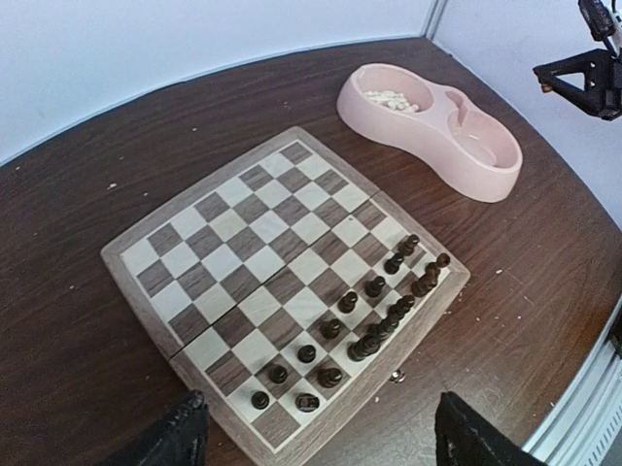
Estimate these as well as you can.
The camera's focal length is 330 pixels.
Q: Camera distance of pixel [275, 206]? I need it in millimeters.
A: 345 millimeters
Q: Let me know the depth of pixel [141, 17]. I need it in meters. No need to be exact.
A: 0.37 meters
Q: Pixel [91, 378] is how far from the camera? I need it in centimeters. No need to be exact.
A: 25 centimeters
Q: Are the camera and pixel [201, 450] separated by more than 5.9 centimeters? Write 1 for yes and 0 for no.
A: 1
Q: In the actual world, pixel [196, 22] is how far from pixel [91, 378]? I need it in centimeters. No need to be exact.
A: 53 centimeters
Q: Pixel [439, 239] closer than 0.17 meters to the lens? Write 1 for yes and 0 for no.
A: 0
